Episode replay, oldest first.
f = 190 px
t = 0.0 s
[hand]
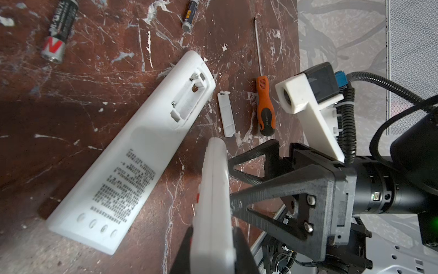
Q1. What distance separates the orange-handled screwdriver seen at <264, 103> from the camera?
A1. Approx. 33.3 cm

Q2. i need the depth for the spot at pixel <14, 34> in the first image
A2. Approx. 10.5 cm

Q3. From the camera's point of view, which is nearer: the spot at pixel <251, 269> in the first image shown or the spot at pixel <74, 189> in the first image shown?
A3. The spot at pixel <251, 269> in the first image shown

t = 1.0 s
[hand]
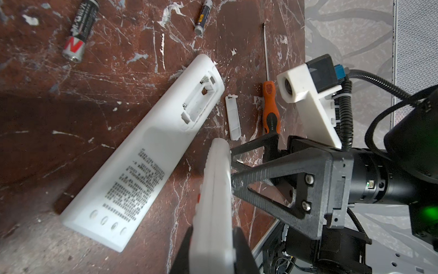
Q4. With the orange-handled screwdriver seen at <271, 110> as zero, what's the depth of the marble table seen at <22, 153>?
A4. Approx. -22.9 cm

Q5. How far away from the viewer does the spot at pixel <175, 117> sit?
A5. Approx. 16.8 cm

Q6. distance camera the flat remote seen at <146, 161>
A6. Approx. 14.8 cm

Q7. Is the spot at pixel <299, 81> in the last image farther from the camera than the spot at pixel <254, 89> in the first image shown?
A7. No

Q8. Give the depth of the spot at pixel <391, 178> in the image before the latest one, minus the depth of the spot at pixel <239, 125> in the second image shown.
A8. -10.4 cm

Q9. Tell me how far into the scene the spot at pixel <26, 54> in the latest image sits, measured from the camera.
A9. Approx. 10.5 cm

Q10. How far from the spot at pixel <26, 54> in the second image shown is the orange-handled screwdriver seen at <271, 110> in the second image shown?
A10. Approx. 30.8 cm

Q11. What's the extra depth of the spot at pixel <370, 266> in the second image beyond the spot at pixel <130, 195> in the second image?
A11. Approx. 17.4 cm

